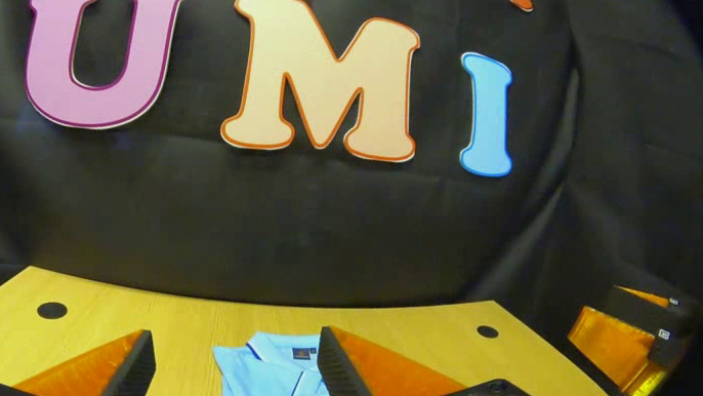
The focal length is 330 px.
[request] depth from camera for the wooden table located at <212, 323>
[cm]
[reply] 45.0
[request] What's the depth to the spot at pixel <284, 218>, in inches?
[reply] 20.6
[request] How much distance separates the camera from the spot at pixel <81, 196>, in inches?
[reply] 15.2
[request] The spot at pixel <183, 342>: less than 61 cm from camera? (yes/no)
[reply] Yes.
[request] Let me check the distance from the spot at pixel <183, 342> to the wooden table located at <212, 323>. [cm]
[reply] 6.9
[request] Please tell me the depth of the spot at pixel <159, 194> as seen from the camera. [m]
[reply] 0.437
